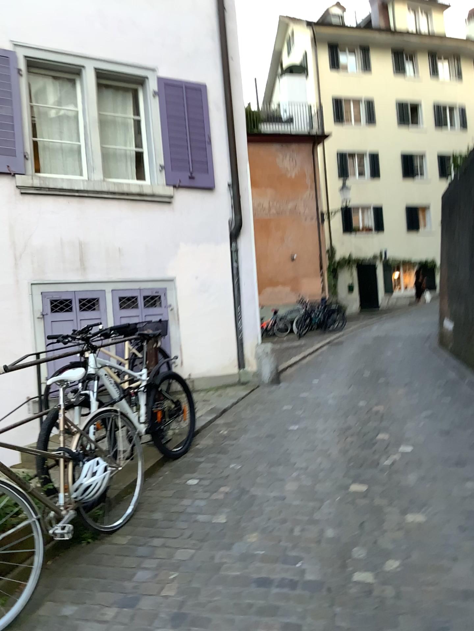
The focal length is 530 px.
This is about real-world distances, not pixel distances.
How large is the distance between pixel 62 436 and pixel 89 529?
529mm

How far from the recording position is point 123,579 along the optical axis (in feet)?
8.05

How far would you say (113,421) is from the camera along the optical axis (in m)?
3.21

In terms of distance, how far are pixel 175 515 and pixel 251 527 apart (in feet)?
1.61

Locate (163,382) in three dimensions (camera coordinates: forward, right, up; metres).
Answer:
(4.16, -0.58, -0.58)

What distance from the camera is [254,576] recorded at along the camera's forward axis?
7.97ft

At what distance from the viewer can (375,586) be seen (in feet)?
7.52

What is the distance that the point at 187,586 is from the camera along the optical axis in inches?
93.4

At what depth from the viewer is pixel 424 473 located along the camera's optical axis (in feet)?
11.6

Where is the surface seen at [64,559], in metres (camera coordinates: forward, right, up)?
(2.63, -0.86, -1.25)

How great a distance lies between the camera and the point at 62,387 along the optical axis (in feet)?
9.65

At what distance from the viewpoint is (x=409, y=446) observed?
4055 millimetres

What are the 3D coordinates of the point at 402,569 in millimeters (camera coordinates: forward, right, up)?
(2418, 764, -1199)

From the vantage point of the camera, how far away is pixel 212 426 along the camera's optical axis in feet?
16.1
